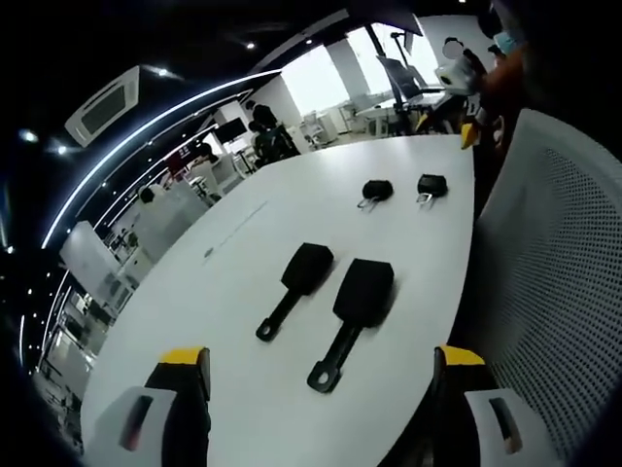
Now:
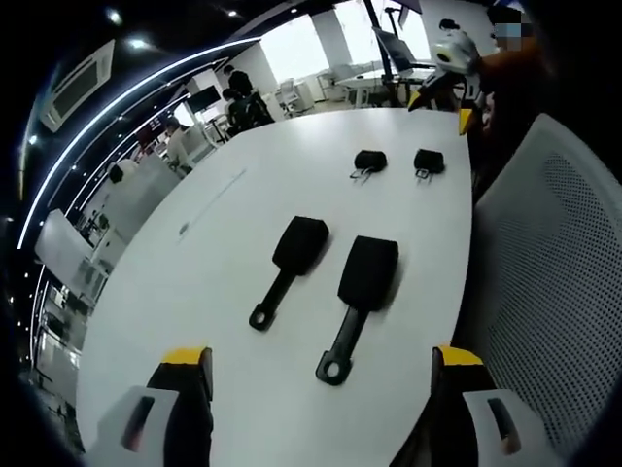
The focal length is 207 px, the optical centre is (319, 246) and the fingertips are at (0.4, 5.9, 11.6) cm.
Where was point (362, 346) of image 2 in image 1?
[353, 359]
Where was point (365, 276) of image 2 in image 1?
[358, 293]
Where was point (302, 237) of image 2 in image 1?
[308, 261]
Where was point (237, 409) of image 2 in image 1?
[235, 409]
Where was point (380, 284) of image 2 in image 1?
[373, 301]
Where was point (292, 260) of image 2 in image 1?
[298, 281]
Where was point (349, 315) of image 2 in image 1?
[343, 330]
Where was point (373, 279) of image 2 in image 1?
[365, 297]
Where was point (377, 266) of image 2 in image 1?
[371, 284]
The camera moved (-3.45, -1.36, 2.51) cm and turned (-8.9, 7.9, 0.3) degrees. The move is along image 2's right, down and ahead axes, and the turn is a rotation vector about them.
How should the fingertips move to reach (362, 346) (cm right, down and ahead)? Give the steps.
Match in image 1: (353, 359)
Lens distortion: significant, but it mostly cancels in the depth
Without the rotation = (353, 359) rotated by (8.9, -7.9, -0.3) degrees = (323, 319)
Shift in x = 323 − 362 = -39 px
Pixels from centre = 323 − 319 = 4 px
Depth = (focal length × move right − pixels from centre × move ahead) / shift = (207 × (-3.45) − 4 × 2.51) / (-39) = (-714.15 − 10.04) / (-39) = -724.19 / (-39) = 18.6 cm
Right of the camera ≈ 4.4 cm
Down from the camera ≈ 10.0 cm
Offset = (right, down, depth) − fingertips = (4.4, 10.0, 18.6) − (0.4, 5.9, 11.6) = (4.0, 4.1, 7.0) cm
If I closed now, would that point be between the fingertips? no
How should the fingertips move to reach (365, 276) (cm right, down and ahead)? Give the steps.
Match in image 1: (358, 293)
Lens distortion: small
Without the rotation = (358, 293) rotated by (8.9, -7.9, -0.3) degrees = (329, 259)
Shift in x = 329 − 365 = -36 px
Pixels from centre = 329 − 319 = 10 px
Depth = (focal length × move right − pixels from centre × move ahead) / shift = (207 × (-3.45) − 10 × 2.51) / (-36) = (-714.15 − 25.1) / (-36) = -739.25 / (-36) = 20.5 cm
Right of the camera = (x − centre x) × depth / focal length = (365 − 319) × 20.5 / 207 = 4.6 cm
Down from the camera = (y − centre y) × depth / focal length = (276 − 246) × 20.5 / 207 = 3.0 cm
Offset = (right, down, depth) − fingertips = (4.6, 3.0, 20.5) − (0.4, 5.9, 11.6) = (4.2, -2.9, 8.9) cm
If I closed now, would that point be between the fingertips? no
